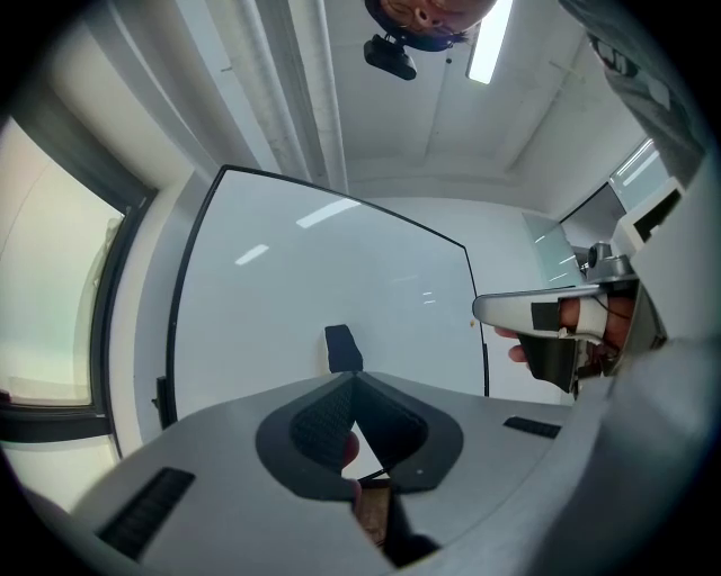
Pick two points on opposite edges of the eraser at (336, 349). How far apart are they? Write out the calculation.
True size ≈ 7.0 cm
Opposite edges: (324, 351), (356, 347)
Size in pixels = √((356 - 324)² + (351 - 347)²) = 32 px
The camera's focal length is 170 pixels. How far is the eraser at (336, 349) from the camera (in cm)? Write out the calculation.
Depth = focal length · true size / size in pixels = 170 · 7.0 / 32 = 37.2 cm
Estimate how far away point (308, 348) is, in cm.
37.1
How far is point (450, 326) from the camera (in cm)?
67.5
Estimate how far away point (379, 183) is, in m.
1.704
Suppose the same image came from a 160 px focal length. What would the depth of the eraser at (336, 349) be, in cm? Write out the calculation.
Depth = focal length · true size / size in pixels = 160 · 7.0 / 32 = 35.0 cm
